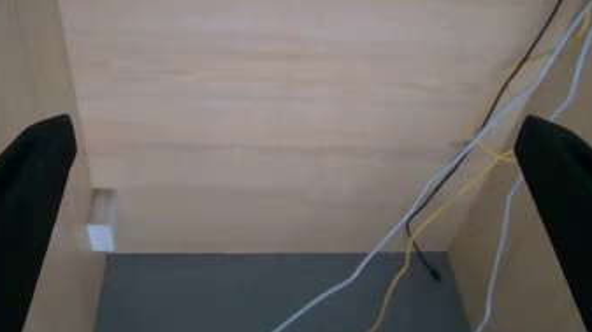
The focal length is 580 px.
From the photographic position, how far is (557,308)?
92.2 cm

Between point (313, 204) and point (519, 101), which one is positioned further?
point (313, 204)

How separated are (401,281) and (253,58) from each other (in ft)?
2.046

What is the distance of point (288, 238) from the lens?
1.198 metres

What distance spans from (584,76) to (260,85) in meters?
0.470

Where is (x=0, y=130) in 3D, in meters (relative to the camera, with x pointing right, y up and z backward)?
(-0.298, 0.035, -0.559)

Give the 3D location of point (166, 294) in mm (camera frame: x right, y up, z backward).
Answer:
(-263, -262, -1148)

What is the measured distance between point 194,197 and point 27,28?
1.678 feet

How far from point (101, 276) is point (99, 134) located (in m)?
0.348

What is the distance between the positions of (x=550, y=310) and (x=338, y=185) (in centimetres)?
40.6

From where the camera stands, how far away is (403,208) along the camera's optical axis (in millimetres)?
1165

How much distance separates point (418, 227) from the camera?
1.209 m

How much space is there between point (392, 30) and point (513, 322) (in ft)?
1.860

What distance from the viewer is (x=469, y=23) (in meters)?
0.845

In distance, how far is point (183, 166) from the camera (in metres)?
1.002

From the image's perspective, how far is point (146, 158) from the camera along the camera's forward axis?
3.214 feet

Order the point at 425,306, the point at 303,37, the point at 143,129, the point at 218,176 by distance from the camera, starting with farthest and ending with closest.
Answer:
the point at 425,306, the point at 218,176, the point at 143,129, the point at 303,37

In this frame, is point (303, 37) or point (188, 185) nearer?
point (303, 37)

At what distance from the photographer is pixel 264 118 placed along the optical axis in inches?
37.00

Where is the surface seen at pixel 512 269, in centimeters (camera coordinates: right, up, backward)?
(38.0, -18.4, -104.0)

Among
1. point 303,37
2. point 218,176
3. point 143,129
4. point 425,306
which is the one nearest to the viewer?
point 303,37

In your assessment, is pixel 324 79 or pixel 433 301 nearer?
pixel 324 79

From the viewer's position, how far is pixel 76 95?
0.852 meters
